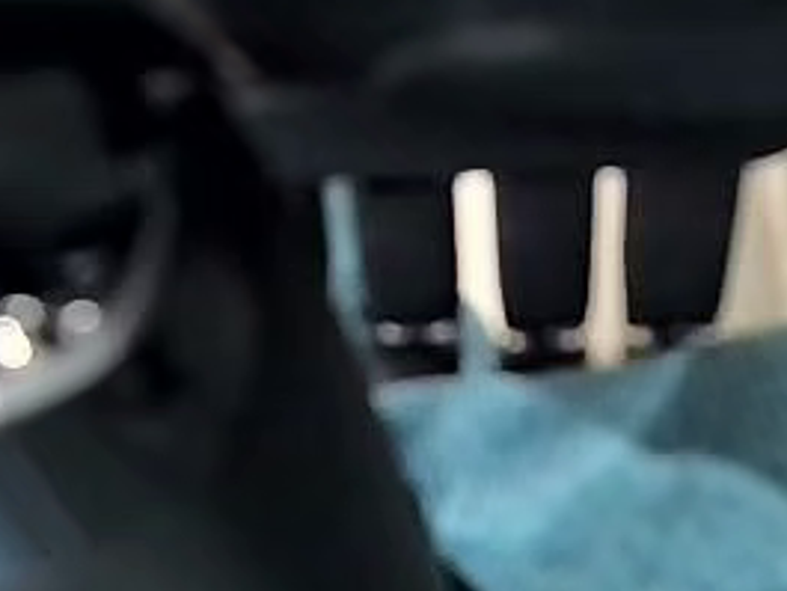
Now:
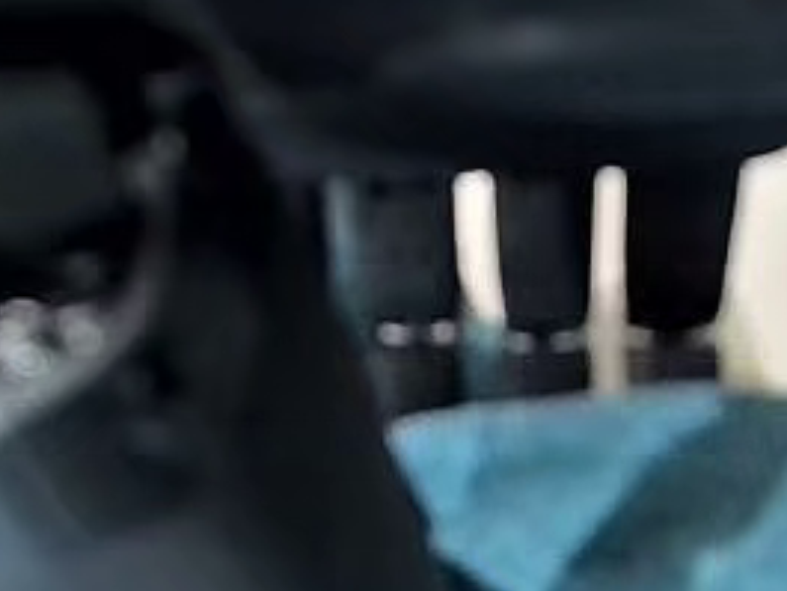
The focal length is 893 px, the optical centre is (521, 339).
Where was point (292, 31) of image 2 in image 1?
on the gripper
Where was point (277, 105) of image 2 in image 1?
on the gripper
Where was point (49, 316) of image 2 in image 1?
on the gripper
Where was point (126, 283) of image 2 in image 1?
on the gripper
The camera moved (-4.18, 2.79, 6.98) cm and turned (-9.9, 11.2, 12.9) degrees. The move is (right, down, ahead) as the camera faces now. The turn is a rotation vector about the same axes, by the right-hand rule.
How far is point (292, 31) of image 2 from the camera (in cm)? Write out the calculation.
In image 1: it moves with the camera, so can't triangulate
Depth by eye ≈ 6.1 cm
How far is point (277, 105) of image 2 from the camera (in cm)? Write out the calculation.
In image 1: it moves with the camera, so can't triangulate
Depth by eye ≈ 7.0 cm
